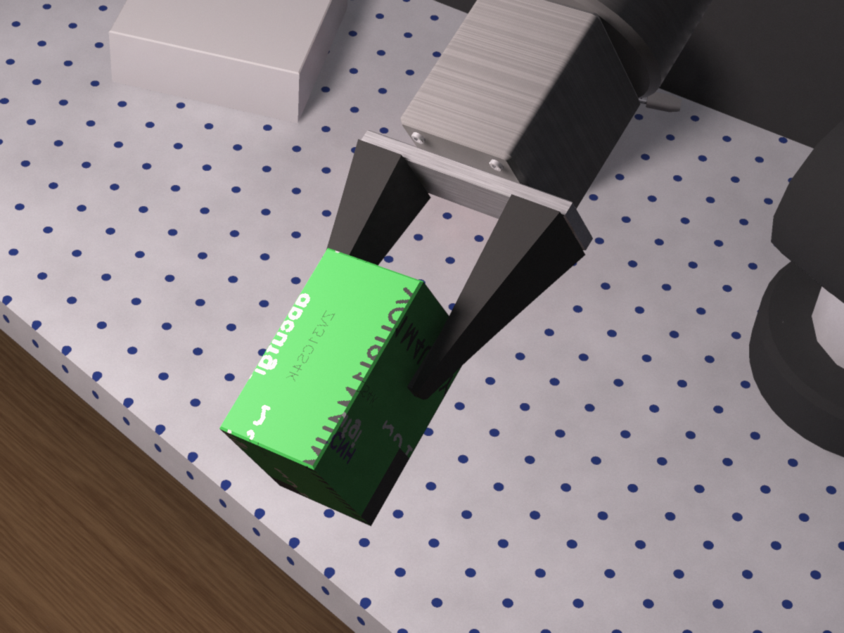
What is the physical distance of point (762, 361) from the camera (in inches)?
39.07

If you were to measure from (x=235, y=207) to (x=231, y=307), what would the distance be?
0.244 feet

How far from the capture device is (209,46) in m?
1.095

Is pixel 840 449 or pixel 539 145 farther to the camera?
pixel 840 449

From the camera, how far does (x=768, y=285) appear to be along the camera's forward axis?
1.014 m

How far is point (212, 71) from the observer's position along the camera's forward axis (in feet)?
3.610

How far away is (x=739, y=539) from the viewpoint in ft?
3.099

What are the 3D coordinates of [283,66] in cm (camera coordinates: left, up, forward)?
(7.9, 14.2, 108.8)

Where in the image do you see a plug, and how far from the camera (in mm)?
(662,102), 1141 mm

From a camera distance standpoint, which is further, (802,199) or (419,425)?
(802,199)

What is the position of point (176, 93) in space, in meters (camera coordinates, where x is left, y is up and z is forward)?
(0.144, 0.130, 1.121)

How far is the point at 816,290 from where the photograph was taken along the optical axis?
1.010 m

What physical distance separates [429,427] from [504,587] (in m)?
0.101

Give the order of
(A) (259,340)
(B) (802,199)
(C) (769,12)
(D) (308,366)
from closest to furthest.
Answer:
(D) (308,366), (B) (802,199), (A) (259,340), (C) (769,12)

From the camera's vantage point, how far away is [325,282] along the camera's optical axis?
2.115ft

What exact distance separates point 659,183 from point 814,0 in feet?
0.442

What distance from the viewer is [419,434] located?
0.657 metres

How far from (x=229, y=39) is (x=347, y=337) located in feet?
1.659
